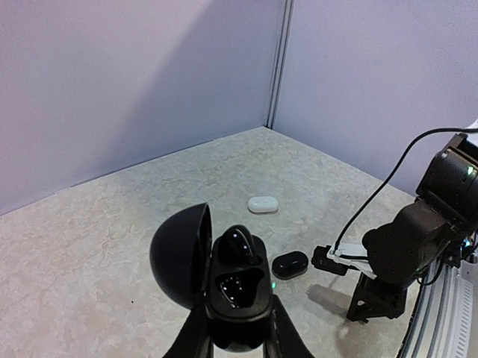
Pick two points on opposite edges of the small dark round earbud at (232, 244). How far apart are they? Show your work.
Physical span ≈ 1.3 cm
Edges: (218, 245), (254, 244)
Span in the image = sqrt((254 - 218)^2 + (245 - 244)^2) = 36 px
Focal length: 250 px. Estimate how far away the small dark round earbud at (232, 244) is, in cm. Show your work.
Depth = focal length * physical span / span in the image = 250 * 1.3 / 36 = 9.0 cm
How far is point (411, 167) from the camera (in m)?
0.699
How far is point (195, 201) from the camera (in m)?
0.547
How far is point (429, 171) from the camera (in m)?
0.216
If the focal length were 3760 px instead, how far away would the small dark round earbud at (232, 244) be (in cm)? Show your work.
Depth = focal length * physical span / span in the image = 3760 * 1.3 / 36 = 135.8 cm
